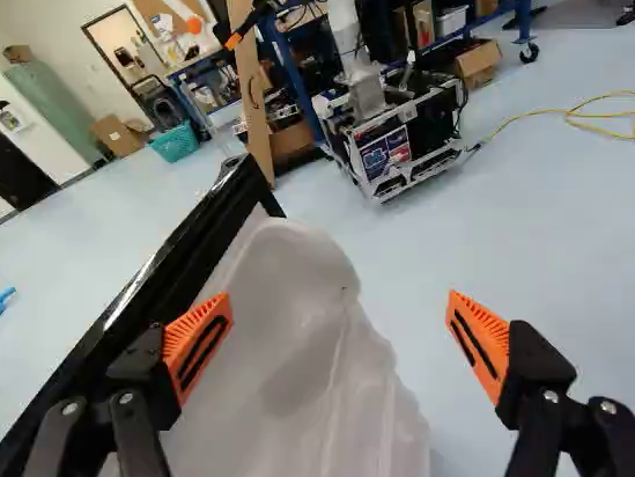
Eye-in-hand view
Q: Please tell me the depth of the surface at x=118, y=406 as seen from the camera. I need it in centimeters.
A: approximately 10.5 cm
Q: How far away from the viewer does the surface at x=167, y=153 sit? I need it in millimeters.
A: approximately 3584 mm
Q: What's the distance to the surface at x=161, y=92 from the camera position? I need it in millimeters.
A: approximately 3799 mm
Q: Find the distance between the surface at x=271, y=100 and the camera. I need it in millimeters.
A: approximately 2355 mm
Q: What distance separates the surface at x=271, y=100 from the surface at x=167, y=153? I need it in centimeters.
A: approximately 193.5 cm
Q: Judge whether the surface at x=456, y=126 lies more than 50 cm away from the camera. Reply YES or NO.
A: YES
